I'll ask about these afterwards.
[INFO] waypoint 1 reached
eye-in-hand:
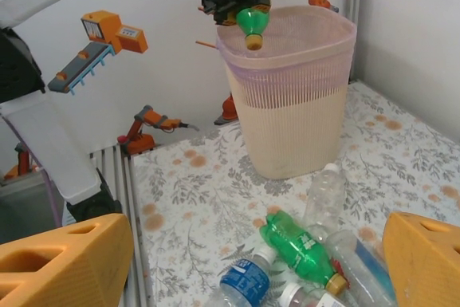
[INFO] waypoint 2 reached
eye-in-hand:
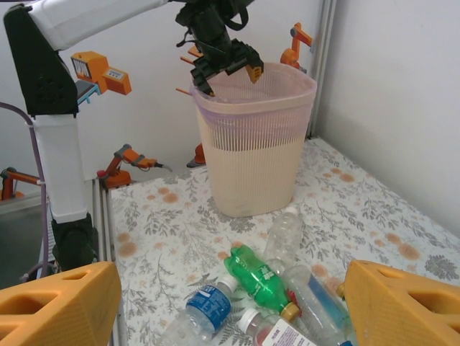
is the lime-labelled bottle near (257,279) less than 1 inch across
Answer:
nope
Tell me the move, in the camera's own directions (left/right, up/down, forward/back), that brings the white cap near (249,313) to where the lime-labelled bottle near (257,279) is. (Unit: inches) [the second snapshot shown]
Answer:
right 0.6 inches, up 1.7 inches and forward 1.3 inches
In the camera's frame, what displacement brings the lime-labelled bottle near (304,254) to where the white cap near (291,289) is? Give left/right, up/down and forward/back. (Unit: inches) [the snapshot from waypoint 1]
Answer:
left 0.9 inches, down 1.5 inches and back 1.0 inches
